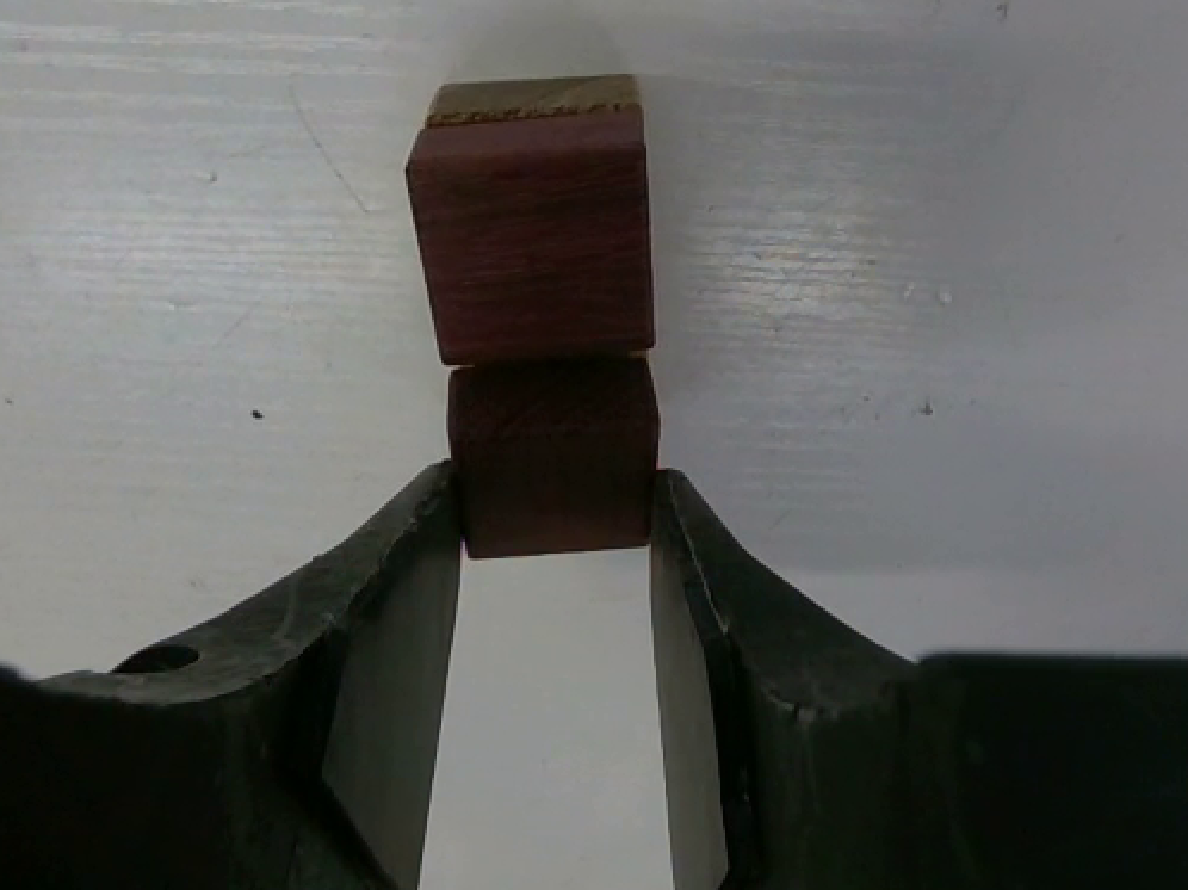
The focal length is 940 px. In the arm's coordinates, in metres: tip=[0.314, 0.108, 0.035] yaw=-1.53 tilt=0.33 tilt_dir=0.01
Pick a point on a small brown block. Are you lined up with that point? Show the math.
Small brown block: at (552, 437)
Where the gripper would land: (554, 490)
Gap right in the image ≈ 0.000 m
Gap up in the image ≈ 0.014 m
Image right, in the arm's axes = (cos(yaw), sin(yaw)) = (cos(-1.53), sin(-1.53)) = (0.041, -0.999)
Image up, in the arm's axes = (-sin(yaw), cos(yaw)) = (0.999, 0.041)
Move = gap right × image right + gap up × image up = 0.000 × (0.041, -0.999) + 0.014 × (0.999, 0.041) = (0.014, 0.001) m
Goal = tip + move = (0.314, 0.108) + (0.014, 0.001) = (0.328, 0.109) m
Distance to move = √(0.014² + 0.001²) = 0.014 m
Lined up (within 0.02 m)? 0.014 < 0.02, so yes
